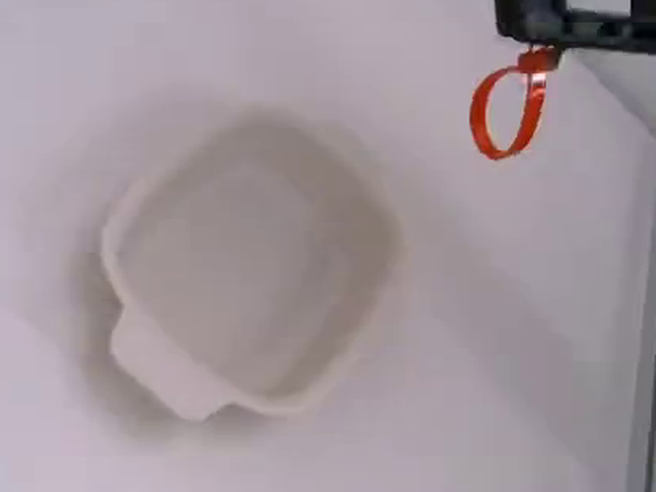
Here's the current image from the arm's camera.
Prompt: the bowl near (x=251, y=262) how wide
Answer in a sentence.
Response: Edge to edge, the bowl near (x=251, y=262) spans 14.4 cm.

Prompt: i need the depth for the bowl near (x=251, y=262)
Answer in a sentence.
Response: Along the camera's viewing axis, the bowl near (x=251, y=262) is 37.9 cm out.

